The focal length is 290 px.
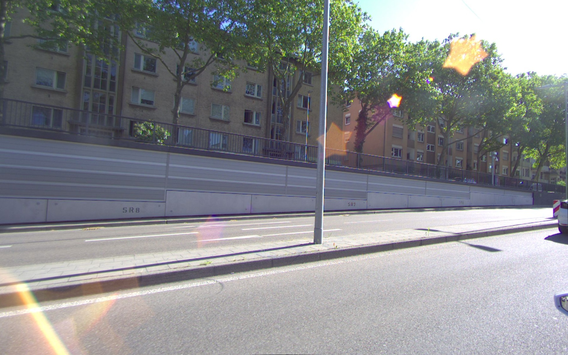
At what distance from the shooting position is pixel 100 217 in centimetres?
1142

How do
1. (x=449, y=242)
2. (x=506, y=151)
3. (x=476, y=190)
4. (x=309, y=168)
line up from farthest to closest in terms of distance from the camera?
(x=506, y=151) > (x=476, y=190) > (x=309, y=168) > (x=449, y=242)

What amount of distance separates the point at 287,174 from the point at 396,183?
346 inches

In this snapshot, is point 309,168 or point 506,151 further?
point 506,151

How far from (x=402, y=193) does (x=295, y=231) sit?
45.6ft

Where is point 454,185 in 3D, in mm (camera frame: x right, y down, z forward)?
(13752, 488, 23818)

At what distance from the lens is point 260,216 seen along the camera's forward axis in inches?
545

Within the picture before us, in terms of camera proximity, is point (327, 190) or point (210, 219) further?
point (327, 190)

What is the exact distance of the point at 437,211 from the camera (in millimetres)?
18010

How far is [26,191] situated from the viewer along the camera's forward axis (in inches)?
405

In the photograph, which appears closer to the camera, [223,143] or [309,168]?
[309,168]

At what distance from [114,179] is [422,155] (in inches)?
1650

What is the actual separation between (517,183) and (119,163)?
3562 centimetres

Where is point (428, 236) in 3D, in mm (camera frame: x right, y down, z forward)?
(3494, 1346, 7136)

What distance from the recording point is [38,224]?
9.90 m

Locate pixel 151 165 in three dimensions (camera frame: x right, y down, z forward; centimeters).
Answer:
(-569, -59, 1236)

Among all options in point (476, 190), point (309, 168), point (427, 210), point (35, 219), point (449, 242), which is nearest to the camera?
point (449, 242)

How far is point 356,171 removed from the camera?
60.1ft

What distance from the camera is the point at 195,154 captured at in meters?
13.2

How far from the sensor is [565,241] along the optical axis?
767 centimetres

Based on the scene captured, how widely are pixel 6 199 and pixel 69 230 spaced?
9.19 feet

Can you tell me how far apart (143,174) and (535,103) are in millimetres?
42967

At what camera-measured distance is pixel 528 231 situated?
30.0 feet
